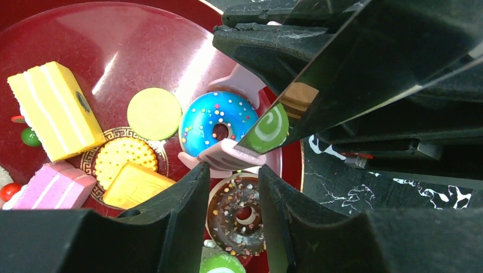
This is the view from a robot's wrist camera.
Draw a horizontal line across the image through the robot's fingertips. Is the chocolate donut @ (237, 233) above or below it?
Below

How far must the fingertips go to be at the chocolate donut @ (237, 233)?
76 mm

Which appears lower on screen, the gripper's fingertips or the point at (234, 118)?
The gripper's fingertips

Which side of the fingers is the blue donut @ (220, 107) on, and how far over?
Left: 10 mm

